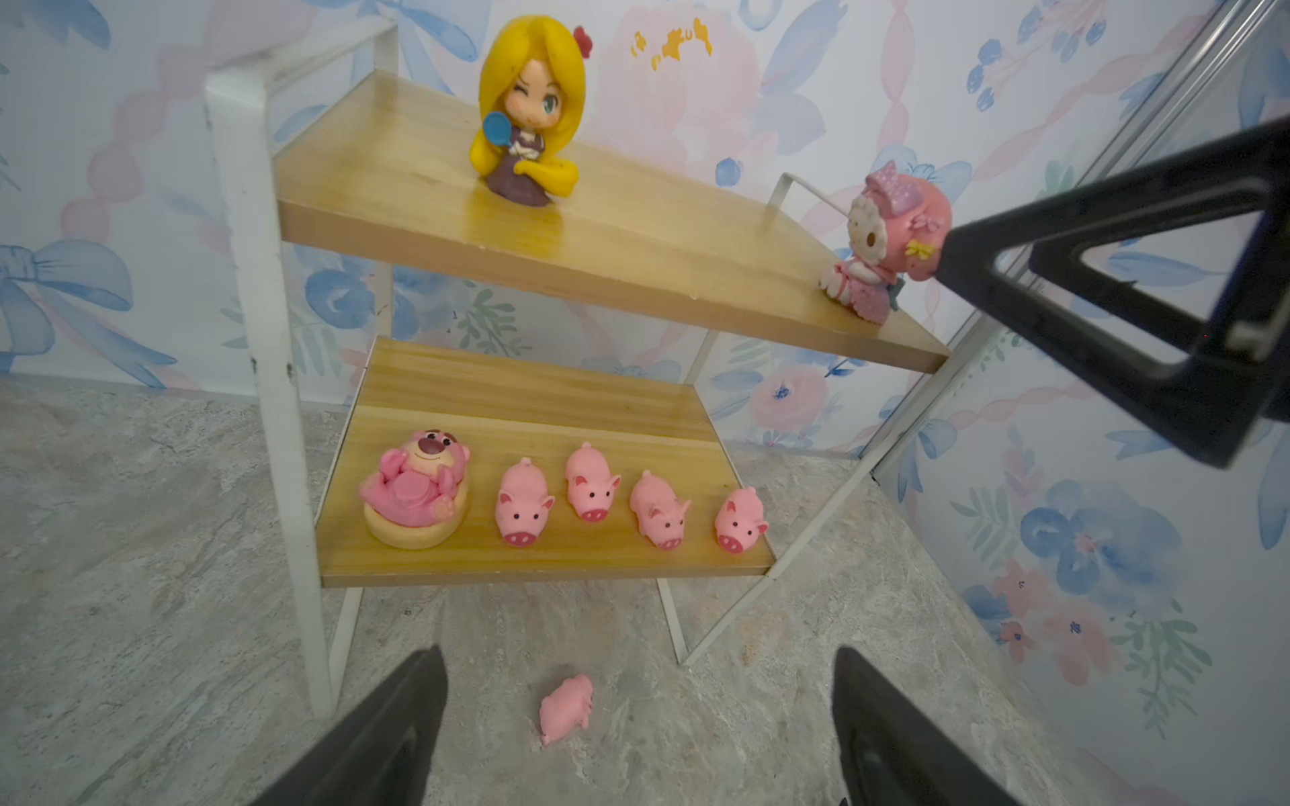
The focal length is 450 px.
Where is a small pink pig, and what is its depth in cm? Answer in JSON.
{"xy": [568, 707], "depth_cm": 33.9}
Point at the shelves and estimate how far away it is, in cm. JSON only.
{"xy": [627, 229], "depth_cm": 20.2}
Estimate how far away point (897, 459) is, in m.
0.82
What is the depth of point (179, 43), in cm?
32.3
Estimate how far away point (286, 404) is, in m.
0.15
